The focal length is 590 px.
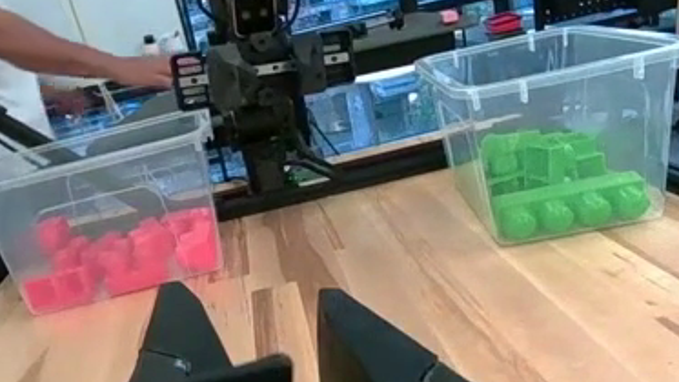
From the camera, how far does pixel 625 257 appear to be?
492mm

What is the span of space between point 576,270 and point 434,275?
0.361 feet

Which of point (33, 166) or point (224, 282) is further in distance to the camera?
point (33, 166)

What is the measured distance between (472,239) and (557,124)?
132 millimetres

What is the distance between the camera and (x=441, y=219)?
2.083 ft

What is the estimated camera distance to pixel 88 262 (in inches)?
22.54

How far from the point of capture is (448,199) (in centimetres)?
68.4

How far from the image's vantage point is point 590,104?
494 mm

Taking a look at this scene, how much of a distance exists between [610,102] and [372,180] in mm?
338

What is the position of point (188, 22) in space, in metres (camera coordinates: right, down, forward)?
(-0.814, -0.903, 3.122)

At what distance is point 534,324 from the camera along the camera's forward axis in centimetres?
42.5

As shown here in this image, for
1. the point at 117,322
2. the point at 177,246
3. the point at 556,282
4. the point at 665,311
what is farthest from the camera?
the point at 177,246

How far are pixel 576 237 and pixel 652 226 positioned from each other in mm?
61

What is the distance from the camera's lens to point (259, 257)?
0.628m

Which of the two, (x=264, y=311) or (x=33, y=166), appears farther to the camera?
(x=33, y=166)

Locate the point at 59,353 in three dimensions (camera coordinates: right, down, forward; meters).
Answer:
(-0.251, 0.146, 0.499)

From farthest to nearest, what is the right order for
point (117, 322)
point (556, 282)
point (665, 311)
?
point (117, 322), point (556, 282), point (665, 311)

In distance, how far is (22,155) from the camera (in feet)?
2.188

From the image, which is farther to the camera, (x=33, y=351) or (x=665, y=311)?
(x=33, y=351)

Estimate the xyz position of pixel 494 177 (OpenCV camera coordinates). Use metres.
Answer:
(0.131, -0.011, 0.527)

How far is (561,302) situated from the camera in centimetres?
44.7

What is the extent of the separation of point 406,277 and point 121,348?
0.840ft

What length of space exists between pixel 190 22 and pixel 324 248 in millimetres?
2797
